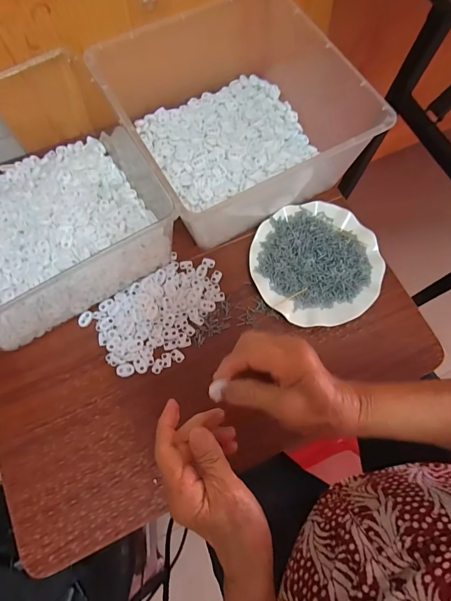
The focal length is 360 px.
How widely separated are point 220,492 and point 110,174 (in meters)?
0.46

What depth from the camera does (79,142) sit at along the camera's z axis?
56.8 centimetres

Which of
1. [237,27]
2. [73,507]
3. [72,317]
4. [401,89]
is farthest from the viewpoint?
[401,89]

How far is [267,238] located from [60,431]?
0.38 meters

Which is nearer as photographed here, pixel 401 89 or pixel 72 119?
pixel 72 119

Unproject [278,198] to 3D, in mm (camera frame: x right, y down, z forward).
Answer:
(78, -150, 526)

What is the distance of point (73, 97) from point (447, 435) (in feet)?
2.08

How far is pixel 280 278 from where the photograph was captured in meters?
0.50

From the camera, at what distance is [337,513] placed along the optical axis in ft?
1.20

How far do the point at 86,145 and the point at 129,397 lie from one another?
392mm

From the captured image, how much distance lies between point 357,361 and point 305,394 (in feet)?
0.83

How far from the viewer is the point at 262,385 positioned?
0.30 meters

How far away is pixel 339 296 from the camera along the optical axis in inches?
19.72

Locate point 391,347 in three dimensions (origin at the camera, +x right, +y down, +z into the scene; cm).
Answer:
(23.3, 6.6, 50.8)

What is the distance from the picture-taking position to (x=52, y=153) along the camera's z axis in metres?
0.56

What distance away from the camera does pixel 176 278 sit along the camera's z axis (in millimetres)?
517

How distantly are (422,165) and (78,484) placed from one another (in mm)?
970

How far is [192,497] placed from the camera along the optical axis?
0.28 m

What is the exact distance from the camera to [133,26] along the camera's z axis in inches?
18.91

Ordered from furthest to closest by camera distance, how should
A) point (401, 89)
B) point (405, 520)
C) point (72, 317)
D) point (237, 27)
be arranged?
point (401, 89), point (237, 27), point (72, 317), point (405, 520)

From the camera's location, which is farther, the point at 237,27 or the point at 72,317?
the point at 237,27

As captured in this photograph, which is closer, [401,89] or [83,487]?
[83,487]

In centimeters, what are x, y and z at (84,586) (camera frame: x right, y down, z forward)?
(-20.9, 42.3, 55.1)
